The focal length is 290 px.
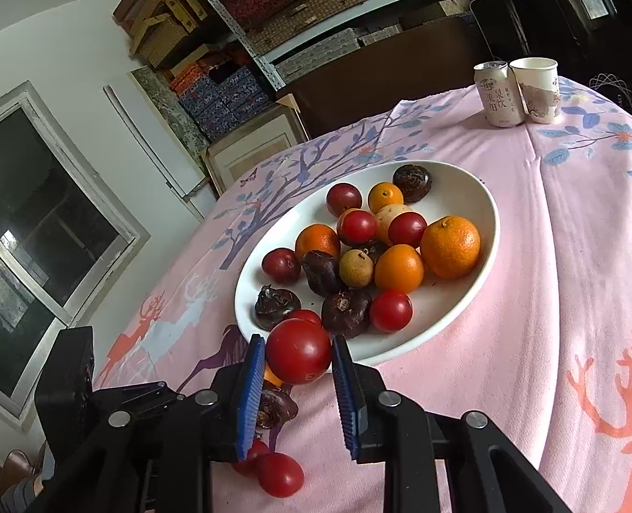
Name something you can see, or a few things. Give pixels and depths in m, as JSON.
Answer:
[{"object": "red tomato", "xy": [299, 350], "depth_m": 0.112}, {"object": "white plate", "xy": [439, 297], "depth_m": 0.199}]

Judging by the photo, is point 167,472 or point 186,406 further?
point 186,406

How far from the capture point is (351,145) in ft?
1.755

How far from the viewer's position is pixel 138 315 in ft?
1.517

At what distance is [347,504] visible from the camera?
4.97 inches

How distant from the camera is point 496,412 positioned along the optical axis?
0.125m

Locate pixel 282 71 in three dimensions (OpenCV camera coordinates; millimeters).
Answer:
(-141, -860, 1151)

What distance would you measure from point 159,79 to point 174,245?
39.86 inches

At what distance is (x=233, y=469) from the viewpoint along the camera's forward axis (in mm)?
177

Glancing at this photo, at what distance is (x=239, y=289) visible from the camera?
0.952ft

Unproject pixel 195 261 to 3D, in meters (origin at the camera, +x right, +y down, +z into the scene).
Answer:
(-0.219, 0.008, 0.501)

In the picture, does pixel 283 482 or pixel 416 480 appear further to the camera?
pixel 283 482

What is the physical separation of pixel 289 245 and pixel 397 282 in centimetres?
17.2

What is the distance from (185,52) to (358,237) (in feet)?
5.723

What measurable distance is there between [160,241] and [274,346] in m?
1.465

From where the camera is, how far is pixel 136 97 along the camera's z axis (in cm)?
120.4

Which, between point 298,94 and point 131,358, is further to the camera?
point 298,94

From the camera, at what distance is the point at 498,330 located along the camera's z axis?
0.531ft
